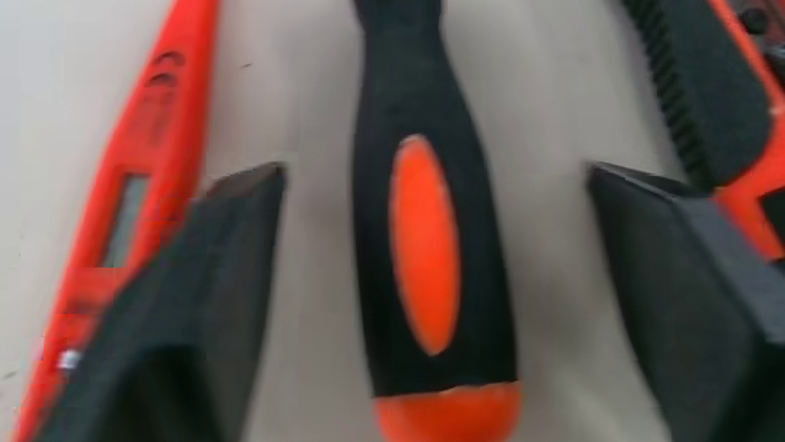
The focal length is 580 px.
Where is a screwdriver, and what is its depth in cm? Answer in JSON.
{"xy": [436, 310], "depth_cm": 8.3}
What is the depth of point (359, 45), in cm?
11.8
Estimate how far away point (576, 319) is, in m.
0.097
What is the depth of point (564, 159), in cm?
10.6
